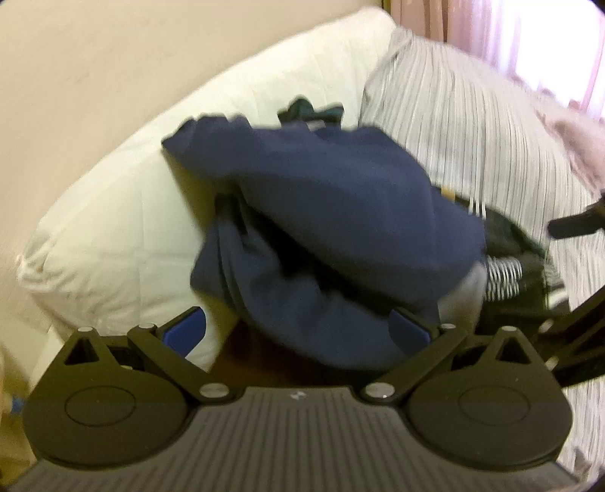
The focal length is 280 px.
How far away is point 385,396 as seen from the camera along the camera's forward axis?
6.0cm

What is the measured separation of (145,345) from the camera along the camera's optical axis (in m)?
0.079

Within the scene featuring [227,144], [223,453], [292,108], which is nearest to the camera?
[223,453]

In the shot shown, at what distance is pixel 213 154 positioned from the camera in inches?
9.84

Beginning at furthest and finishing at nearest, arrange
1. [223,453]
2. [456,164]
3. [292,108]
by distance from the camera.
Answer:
[456,164] > [292,108] > [223,453]

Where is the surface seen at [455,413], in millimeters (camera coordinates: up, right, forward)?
(-37, 35, 50)

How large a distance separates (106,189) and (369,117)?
0.537 meters

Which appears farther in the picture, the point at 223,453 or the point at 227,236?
the point at 227,236

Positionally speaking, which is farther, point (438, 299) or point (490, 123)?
point (490, 123)

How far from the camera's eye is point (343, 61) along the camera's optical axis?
1.695 ft

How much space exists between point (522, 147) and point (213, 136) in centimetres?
56.3

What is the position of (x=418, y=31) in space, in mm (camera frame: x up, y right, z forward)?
(1093, 580, 997)

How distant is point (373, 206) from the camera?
0.244 m

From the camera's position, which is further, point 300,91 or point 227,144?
point 300,91

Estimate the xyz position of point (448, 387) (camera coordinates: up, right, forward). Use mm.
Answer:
(-35, 37, 59)

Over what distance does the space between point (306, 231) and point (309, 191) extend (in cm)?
3.4

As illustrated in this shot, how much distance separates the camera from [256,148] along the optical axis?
0.810 feet

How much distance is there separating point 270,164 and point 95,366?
0.690 feet

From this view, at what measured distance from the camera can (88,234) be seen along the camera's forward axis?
0.235 meters

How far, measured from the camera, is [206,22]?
346 mm

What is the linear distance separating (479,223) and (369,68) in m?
0.509

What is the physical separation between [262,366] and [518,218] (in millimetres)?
521

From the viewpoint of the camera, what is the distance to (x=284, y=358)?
1.172 ft
